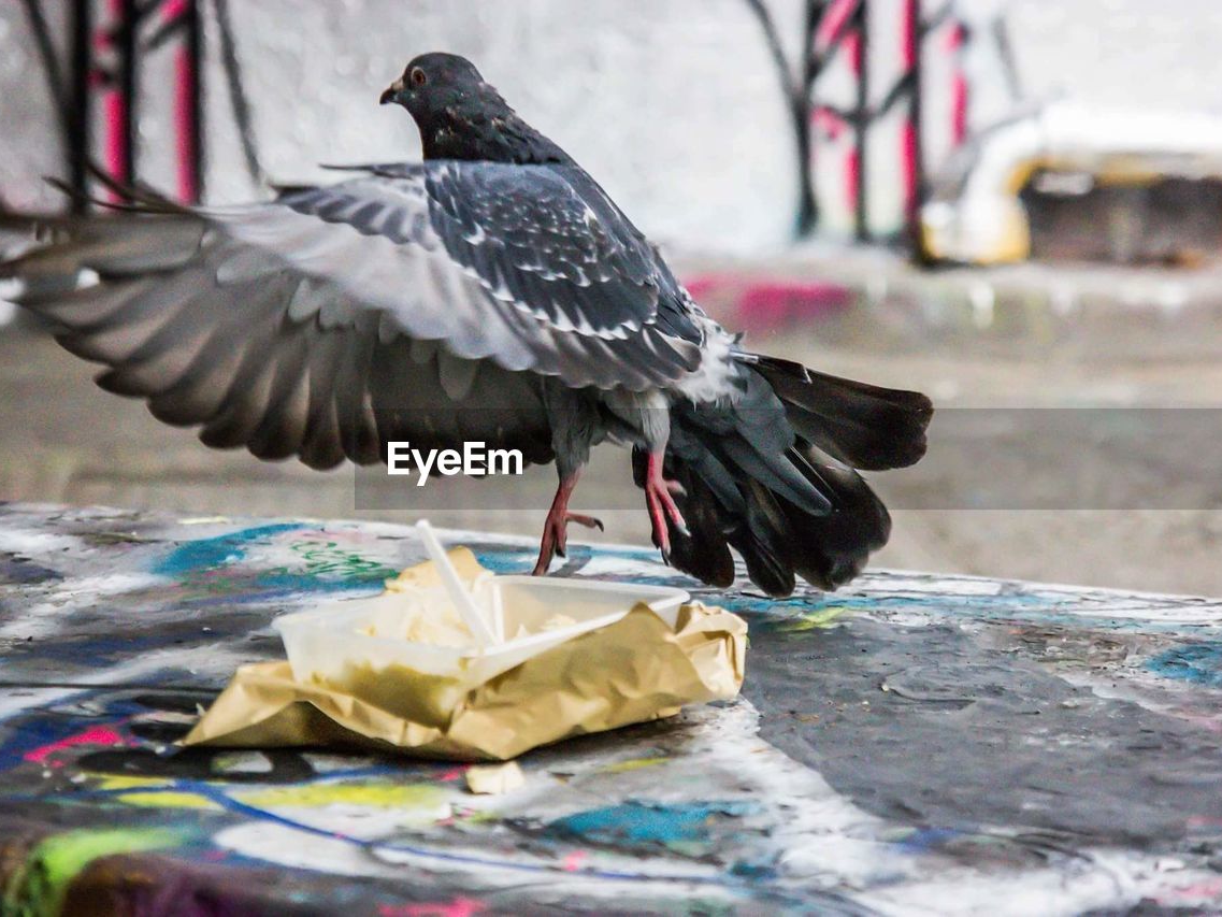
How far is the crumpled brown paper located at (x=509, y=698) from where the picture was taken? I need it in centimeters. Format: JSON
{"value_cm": 94.2}
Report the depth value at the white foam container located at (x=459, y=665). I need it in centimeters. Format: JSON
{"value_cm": 93.3}
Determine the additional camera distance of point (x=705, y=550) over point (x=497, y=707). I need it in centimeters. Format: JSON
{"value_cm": 27.9}
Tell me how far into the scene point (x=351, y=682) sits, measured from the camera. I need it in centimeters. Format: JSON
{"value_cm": 94.8}
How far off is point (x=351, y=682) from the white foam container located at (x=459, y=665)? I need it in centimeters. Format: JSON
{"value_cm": 4.9}
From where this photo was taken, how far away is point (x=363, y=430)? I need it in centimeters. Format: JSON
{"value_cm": 120.2}
